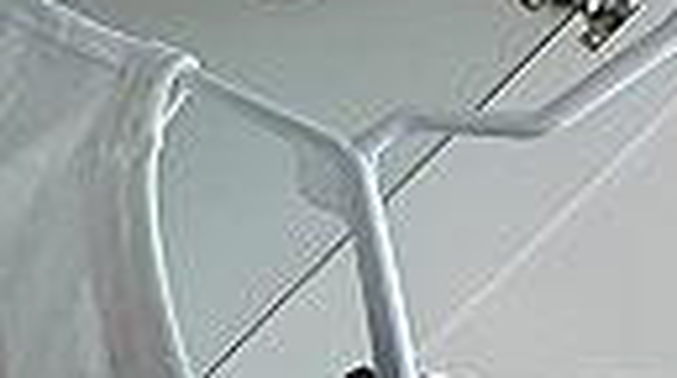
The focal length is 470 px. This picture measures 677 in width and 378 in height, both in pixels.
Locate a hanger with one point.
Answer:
(380, 259)

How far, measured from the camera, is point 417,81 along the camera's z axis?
0.363 meters

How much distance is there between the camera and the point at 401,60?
365 mm

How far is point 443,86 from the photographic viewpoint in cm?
36.1

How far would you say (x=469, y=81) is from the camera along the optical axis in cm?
35.8

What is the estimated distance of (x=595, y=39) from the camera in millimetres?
356

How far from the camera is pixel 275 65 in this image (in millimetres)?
390
